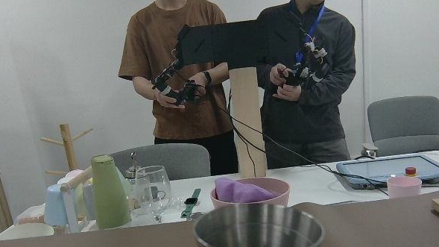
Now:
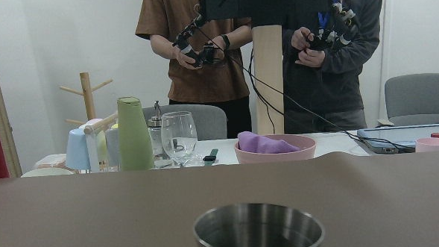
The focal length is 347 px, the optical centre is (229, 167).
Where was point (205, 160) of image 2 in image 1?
[186, 203]
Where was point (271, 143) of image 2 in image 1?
[246, 190]
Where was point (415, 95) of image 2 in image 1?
[397, 119]
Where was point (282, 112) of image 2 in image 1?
[262, 149]
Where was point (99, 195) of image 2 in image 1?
out of view
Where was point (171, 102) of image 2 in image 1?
[157, 140]
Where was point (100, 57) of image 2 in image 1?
[87, 94]
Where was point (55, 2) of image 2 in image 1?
[42, 44]
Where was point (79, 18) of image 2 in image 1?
[66, 58]
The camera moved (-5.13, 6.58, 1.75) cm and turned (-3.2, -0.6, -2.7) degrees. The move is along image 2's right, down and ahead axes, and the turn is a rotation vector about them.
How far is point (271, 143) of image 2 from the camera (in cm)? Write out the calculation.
In image 1: (246, 190)
Lens distortion: small
Without the rotation = (246, 190) rotated by (3.2, 0.6, 2.7) degrees = (249, 171)
Disparity in y = 171 - 143 = 28 px
Pixels from centre = 171 - 167 = 4 px
Depth = (focal length * move down - pixels from centre * move ahead) / disparity = (347 * 6.58 - 4 * 1.75) / 28 = (2283.26 - 7) / 28 = 2276.26 / 28 = 81.3 cm
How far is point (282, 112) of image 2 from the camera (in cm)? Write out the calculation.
In image 1: (262, 149)
Lens distortion: small
Without the rotation = (262, 149) rotated by (3.2, 0.6, 2.7) degrees = (267, 131)
Disparity in y = 131 - 112 = 19 px
Pixels from centre = 131 - 167 = -36 px
Depth = (focal length * move down - pixels from centre * move ahead) / disparity = (347 * 6.58 - (-36) * 1.75) / 19 = (2283.26 - (-63)) / 19 = 2346.26 / 19 = 123.5 cm
